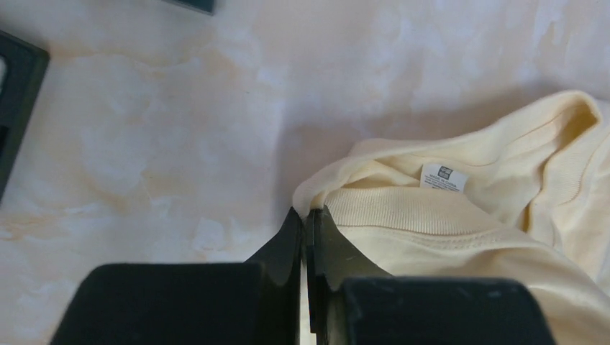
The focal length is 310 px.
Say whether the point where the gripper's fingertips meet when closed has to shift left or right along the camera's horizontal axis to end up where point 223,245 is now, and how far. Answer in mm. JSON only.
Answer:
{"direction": "left", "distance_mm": 42}

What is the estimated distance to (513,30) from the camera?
0.149m

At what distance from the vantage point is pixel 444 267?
15.8 cm

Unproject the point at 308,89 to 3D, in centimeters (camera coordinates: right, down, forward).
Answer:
(0.0, -3.6, 13.6)

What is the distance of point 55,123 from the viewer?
11.7cm

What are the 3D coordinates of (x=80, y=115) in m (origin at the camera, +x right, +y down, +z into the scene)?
(-0.088, -0.022, 0.119)

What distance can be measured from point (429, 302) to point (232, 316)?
0.020 metres

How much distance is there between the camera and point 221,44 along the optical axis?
122mm

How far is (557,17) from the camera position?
15.2 centimetres

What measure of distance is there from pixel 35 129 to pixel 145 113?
0.040m

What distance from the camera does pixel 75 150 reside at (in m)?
0.122

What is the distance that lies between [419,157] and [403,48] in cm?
5.1

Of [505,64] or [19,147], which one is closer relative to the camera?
[19,147]

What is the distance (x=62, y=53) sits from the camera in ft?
0.365

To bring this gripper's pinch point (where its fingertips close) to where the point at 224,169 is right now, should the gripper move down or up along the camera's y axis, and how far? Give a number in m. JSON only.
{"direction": "up", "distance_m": 0.020}

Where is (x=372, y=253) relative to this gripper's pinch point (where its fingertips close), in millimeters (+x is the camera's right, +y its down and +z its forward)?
(32, 21, 7)

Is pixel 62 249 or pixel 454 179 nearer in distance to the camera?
pixel 62 249

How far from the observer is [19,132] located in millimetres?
113

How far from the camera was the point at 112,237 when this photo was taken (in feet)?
0.446

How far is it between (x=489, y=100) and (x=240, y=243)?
0.476ft

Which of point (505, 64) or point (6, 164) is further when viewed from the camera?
point (505, 64)

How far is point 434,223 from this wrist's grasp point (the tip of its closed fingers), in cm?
6.2

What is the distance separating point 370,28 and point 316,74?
3.0 cm

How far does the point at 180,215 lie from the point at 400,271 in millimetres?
113

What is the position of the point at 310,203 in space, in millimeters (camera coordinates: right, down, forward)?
(0, 14, 139)
